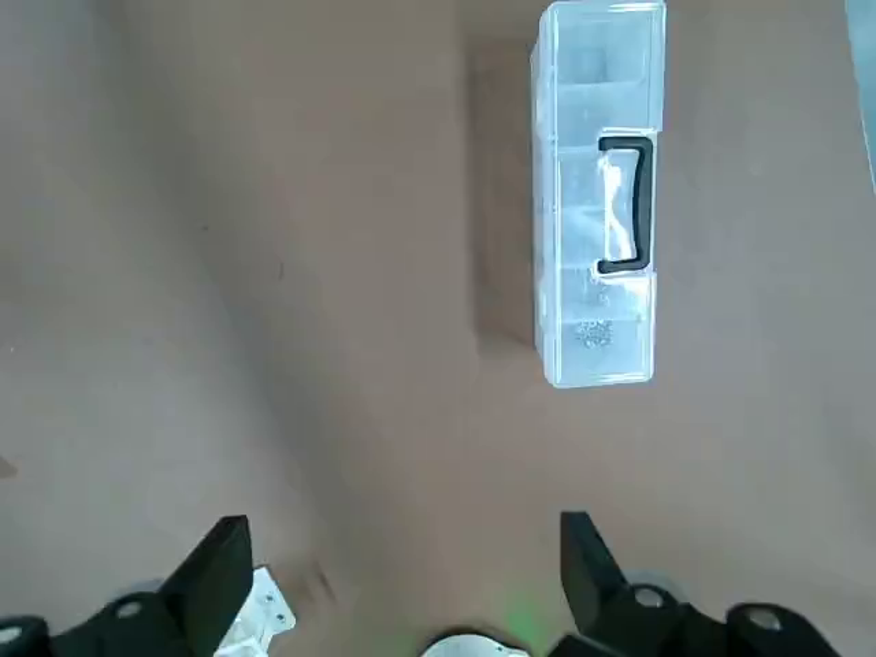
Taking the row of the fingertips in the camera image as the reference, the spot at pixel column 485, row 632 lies below it.
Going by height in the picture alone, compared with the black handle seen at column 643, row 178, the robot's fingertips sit lower.
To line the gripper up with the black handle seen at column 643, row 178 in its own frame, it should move 7.8 inches right and 6.2 inches up.
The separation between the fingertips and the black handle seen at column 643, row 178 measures 17.2 inches.
